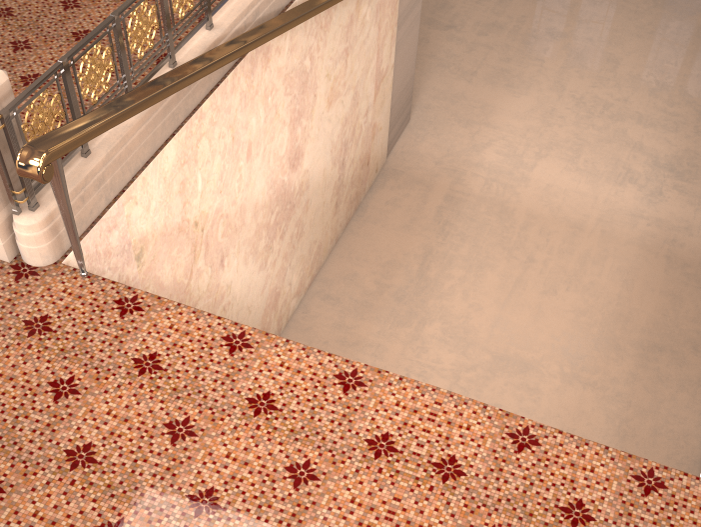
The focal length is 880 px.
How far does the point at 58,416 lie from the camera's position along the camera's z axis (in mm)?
3793

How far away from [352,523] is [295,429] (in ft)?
1.72

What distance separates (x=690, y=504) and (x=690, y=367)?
475 cm

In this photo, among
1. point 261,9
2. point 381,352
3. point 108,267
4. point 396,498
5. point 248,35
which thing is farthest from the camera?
point 381,352

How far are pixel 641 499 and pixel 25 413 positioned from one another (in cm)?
266

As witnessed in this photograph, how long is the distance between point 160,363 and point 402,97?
646 cm

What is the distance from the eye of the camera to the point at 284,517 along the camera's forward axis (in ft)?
11.4

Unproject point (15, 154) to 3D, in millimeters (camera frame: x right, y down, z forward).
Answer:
(-1482, -470, 4106)

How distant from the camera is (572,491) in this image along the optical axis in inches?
142

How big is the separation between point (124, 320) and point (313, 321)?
4112 millimetres

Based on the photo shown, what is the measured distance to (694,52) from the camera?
11.9m

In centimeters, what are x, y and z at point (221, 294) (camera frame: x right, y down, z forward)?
(-94, 23, 650)

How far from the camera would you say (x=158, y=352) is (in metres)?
4.07

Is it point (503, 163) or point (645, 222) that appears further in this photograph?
point (503, 163)

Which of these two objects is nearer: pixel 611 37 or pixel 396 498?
pixel 396 498

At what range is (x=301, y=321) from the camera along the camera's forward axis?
8.24 m

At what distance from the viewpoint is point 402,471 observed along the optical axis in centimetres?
365

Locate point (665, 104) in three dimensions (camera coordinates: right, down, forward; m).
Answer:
(3.89, -1.94, 11.01)

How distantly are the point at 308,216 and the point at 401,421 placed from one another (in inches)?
168

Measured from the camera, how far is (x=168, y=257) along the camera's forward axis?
18.2 ft

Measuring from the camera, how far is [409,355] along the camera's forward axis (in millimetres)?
7985

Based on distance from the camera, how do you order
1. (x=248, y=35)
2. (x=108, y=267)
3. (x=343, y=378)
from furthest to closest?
1. (x=248, y=35)
2. (x=108, y=267)
3. (x=343, y=378)

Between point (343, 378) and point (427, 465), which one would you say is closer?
point (427, 465)
